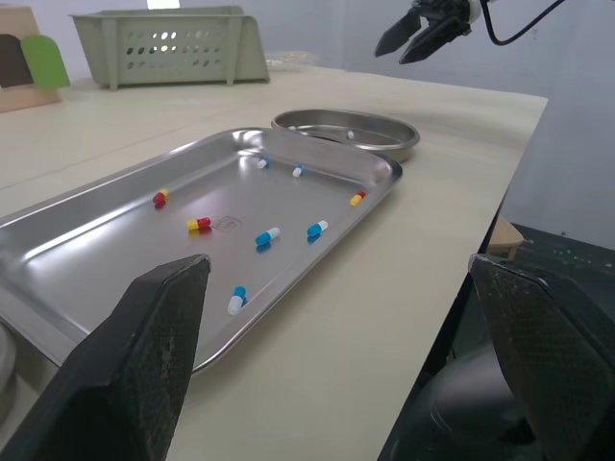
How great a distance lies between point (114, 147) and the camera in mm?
444

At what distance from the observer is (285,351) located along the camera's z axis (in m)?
0.20

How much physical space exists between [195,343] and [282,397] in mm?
101

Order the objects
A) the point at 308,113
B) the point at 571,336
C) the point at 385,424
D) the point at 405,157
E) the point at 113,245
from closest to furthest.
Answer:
the point at 571,336 → the point at 385,424 → the point at 113,245 → the point at 405,157 → the point at 308,113

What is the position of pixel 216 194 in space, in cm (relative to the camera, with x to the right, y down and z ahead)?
(-8.8, -3.2, 34.6)

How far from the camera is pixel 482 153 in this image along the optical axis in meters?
0.45

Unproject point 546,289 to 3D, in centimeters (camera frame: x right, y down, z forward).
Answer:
(4.5, 1.2, 7.3)

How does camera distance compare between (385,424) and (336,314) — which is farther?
(336,314)

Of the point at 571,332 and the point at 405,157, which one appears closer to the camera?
the point at 571,332

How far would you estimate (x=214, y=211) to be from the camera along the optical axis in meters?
0.32

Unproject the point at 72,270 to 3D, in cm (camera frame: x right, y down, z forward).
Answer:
(-16.1, 2.7, 24.9)

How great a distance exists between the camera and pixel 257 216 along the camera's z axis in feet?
1.03

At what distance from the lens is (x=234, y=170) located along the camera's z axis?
39.1 cm

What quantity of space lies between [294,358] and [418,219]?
0.564 feet

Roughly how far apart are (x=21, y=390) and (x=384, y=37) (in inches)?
21.04

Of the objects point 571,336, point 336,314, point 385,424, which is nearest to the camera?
point 571,336

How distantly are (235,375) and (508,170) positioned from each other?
0.36 meters

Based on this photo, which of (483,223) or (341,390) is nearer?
(341,390)

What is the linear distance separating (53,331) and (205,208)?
0.538 ft

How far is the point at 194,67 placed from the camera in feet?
2.25

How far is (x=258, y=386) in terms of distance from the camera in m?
0.18

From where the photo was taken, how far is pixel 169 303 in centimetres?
7.3

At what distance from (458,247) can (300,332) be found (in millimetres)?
144
